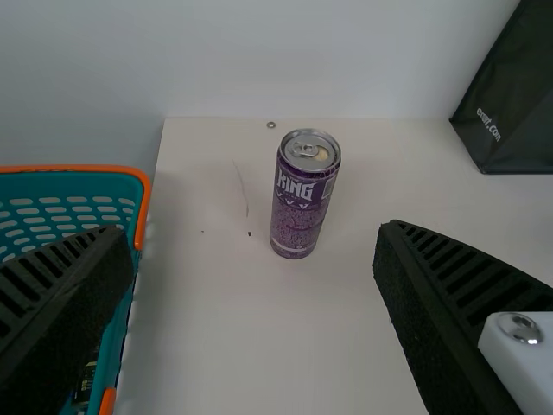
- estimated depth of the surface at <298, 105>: 53.5 cm
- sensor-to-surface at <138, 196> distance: 37.6 cm
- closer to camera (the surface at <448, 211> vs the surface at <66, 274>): The surface at <66, 274>
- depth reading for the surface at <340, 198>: 45.7 cm
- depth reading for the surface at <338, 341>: 34.5 cm
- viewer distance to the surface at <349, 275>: 39.0 cm
